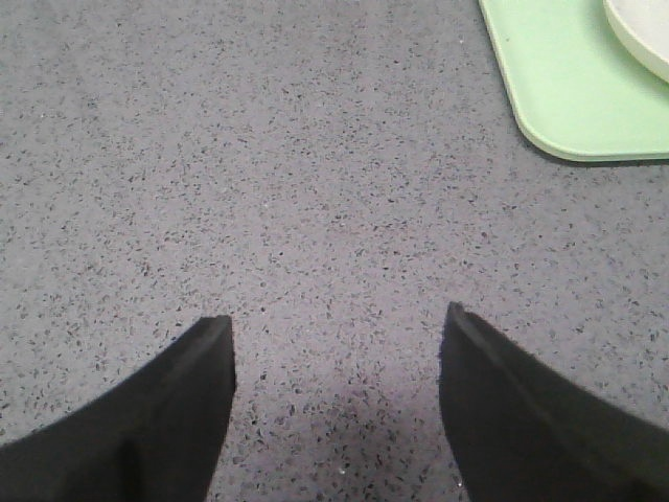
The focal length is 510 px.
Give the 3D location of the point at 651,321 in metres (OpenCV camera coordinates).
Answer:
(0.151, 0.045, 0.246)

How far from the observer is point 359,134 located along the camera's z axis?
0.31m

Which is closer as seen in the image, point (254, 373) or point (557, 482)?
point (557, 482)

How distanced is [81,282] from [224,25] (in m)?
0.21

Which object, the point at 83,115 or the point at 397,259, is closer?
the point at 397,259

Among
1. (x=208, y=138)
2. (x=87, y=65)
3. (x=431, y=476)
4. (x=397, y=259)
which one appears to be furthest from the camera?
(x=87, y=65)

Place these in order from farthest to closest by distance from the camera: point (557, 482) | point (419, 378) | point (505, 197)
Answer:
point (505, 197), point (419, 378), point (557, 482)

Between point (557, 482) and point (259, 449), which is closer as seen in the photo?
point (557, 482)

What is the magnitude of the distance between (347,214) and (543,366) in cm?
19.6

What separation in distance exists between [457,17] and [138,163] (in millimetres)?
248

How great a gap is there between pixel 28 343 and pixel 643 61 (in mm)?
380

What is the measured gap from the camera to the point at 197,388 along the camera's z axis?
0.294ft

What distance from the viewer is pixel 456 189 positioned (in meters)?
0.29

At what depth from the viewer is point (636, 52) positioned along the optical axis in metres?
0.32

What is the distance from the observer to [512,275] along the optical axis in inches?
10.23

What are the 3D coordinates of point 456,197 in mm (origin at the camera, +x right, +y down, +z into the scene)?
(68, -17, 287)

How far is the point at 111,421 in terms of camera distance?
0.07m

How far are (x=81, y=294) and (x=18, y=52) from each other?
0.687 ft

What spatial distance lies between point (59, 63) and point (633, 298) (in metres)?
0.38

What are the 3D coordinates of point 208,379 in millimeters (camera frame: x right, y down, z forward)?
(-24, 28, 96)

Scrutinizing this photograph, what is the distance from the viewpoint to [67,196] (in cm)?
29.0

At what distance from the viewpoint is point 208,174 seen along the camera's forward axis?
0.30 meters

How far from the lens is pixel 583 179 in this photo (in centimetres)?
29.4
